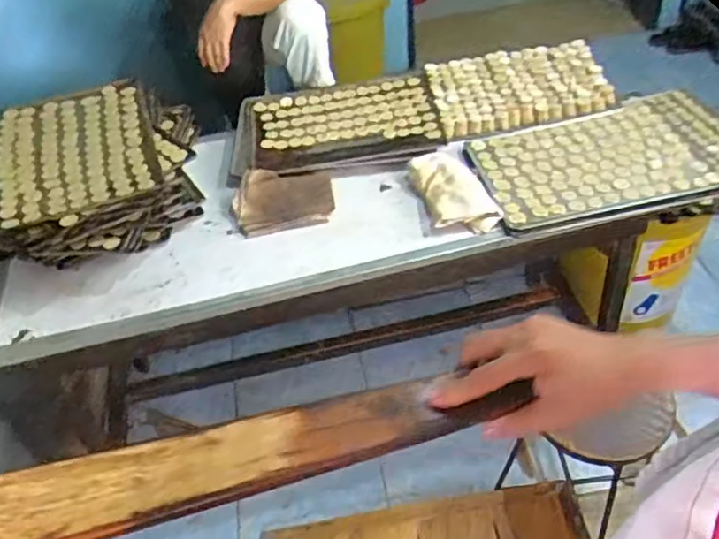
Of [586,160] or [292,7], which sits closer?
[586,160]

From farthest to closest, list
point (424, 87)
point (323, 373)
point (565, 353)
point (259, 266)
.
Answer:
point (323, 373) → point (424, 87) → point (259, 266) → point (565, 353)

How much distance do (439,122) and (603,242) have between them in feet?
1.572

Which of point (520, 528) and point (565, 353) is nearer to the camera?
point (565, 353)

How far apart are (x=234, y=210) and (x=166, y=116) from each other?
0.304 metres

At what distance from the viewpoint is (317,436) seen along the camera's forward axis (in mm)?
517

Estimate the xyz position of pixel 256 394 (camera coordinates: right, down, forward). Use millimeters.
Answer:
(-308, 372, 1970)

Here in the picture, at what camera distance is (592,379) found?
52.5 cm

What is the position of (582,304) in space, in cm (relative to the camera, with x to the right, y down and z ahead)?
(68.4, 10.7, 203.4)

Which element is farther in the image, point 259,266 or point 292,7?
point 292,7

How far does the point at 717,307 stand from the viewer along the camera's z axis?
7.452ft

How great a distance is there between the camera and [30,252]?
131.0 centimetres

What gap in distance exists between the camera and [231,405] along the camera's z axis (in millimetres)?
1963

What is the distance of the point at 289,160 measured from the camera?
5.106 ft

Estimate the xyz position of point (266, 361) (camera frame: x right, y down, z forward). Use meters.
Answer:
(-0.266, 0.265, 1.902)

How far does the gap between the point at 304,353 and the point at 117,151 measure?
2.625ft

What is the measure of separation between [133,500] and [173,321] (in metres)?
0.851

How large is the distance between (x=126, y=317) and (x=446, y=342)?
3.304 ft

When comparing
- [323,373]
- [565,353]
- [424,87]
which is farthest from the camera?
[323,373]

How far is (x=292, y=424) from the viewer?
0.523 m

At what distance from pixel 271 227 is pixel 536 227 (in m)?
0.557

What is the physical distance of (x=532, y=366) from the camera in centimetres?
51.9

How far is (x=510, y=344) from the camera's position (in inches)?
20.99
